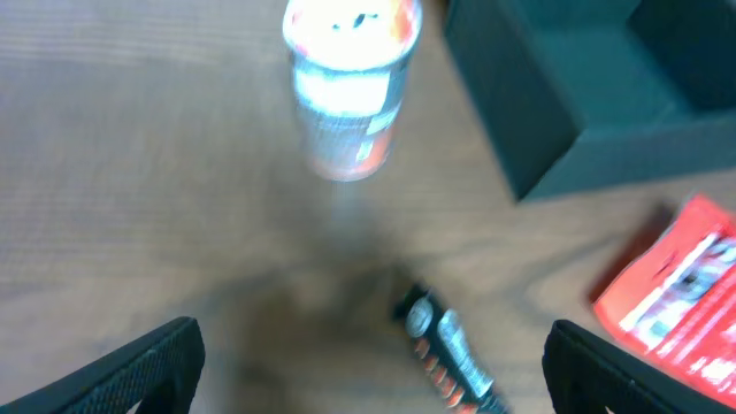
How much farther forward along the gripper's axis is the box near column 599, row 76 than the fingertips in cm? Digits only.

28.4

Figure out whether the box near column 599, row 76 lies left or right of the hand.

right

From the tips of the fingers, how far is it to the container near column 351, row 38 in cm? Digits only.

15.3

Which way, up or down in the wrist camera picture, should the jaws move so they point straight at the box near column 599, row 76?

up

